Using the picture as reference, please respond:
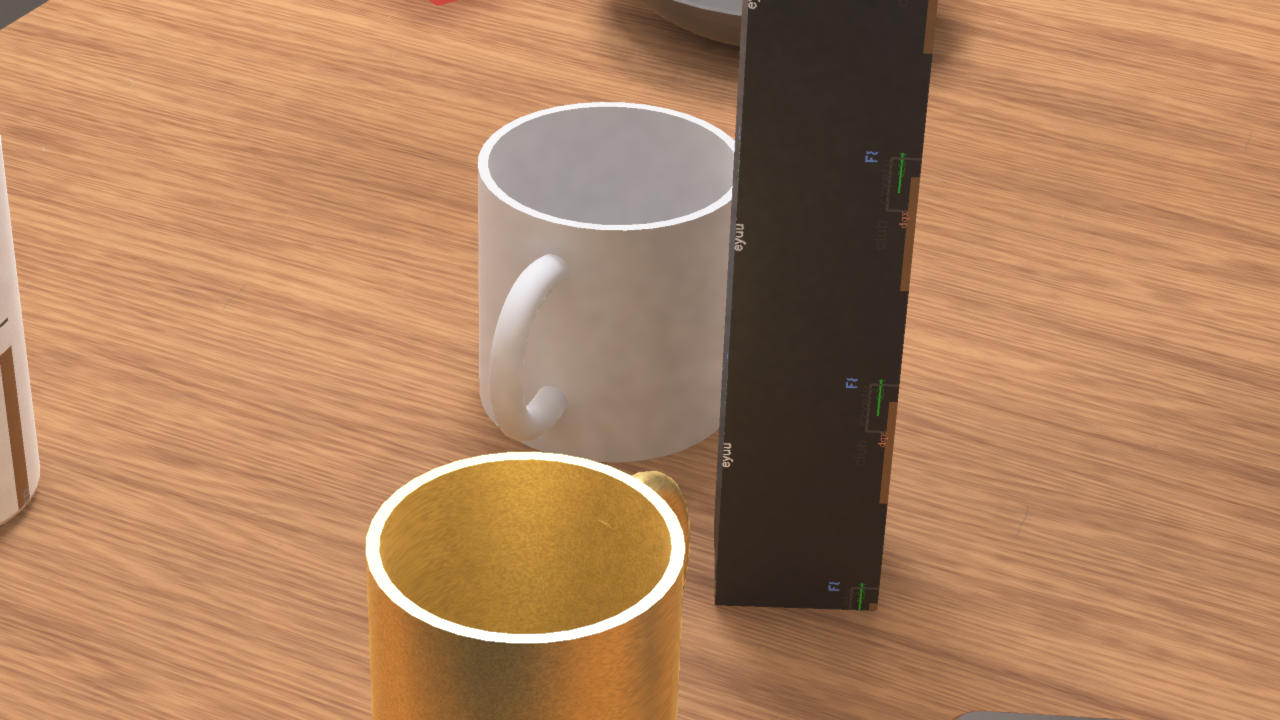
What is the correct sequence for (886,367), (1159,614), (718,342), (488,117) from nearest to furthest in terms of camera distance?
(886,367), (1159,614), (718,342), (488,117)

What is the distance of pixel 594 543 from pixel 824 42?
13.7 cm

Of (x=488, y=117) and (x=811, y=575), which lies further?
(x=488, y=117)

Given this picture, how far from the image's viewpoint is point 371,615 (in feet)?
1.932

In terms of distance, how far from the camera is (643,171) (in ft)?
2.696

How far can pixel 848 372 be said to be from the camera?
2.247 feet

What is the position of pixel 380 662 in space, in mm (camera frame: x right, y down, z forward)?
(-60, 70, 589)

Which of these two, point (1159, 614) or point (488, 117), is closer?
point (1159, 614)

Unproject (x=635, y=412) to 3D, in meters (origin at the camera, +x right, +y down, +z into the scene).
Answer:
(-0.001, 0.016, 0.779)

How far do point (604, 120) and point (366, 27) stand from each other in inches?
10.30

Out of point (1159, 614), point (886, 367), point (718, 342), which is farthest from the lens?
point (718, 342)

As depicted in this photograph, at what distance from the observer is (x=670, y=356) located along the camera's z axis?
30.41 inches

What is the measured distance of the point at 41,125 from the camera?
966mm

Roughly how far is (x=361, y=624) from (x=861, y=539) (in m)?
0.143

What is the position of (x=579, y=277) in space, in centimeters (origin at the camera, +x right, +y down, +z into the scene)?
(-1.8, -2.4, 75.3)

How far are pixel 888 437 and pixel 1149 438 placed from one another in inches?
5.75

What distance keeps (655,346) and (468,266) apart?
13.7 cm

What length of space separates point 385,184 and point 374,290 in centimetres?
7.6

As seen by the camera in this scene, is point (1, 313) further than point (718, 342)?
No

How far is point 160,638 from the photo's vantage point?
710 millimetres

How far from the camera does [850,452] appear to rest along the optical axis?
0.699 m

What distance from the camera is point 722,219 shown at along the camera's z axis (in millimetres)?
761

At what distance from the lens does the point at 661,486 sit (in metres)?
0.639
